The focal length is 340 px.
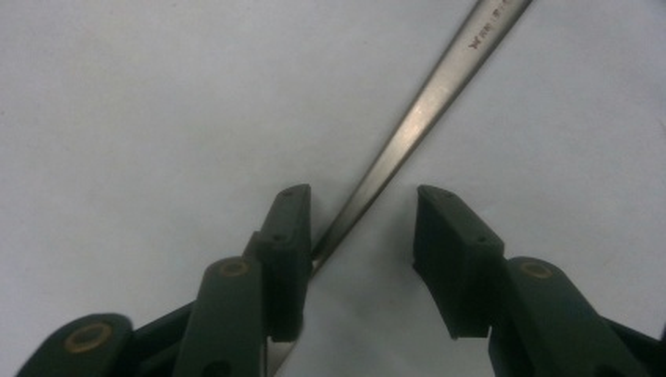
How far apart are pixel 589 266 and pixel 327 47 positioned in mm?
108

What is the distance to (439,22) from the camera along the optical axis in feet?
0.335

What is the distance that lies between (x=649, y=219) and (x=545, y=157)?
38 millimetres

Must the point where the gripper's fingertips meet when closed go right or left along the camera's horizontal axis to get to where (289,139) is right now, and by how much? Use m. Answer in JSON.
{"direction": "left", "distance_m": 0.022}

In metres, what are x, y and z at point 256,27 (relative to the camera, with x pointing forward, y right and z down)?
(0.105, -0.023, -0.050)

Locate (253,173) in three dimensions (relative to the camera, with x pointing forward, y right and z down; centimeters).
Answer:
(11.0, -2.5, -0.5)

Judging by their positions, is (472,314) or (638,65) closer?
(472,314)

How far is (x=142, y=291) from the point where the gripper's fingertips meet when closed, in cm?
7.9

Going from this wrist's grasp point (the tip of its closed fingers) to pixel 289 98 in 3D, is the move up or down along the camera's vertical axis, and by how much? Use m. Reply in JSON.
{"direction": "up", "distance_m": 0.035}

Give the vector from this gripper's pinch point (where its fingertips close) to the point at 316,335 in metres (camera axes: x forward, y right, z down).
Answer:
(0.002, -0.014, 0.043)

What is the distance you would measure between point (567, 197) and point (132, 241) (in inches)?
5.58

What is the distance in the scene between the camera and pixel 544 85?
0.103 m

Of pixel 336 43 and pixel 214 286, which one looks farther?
pixel 336 43

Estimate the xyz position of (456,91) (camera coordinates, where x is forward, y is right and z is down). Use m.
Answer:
(0.104, 0.038, -0.030)

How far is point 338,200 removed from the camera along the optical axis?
0.109 m

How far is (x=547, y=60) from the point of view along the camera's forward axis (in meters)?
0.102

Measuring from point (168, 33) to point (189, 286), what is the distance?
0.269 ft

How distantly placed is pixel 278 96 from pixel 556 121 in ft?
0.281

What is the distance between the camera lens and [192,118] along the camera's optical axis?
0.108 metres

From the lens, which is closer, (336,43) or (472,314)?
(472,314)

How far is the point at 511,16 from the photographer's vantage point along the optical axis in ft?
0.331

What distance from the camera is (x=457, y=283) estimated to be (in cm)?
6.9

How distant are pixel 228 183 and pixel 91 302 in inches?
2.56

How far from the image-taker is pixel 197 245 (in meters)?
0.113

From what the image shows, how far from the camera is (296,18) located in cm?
10.4
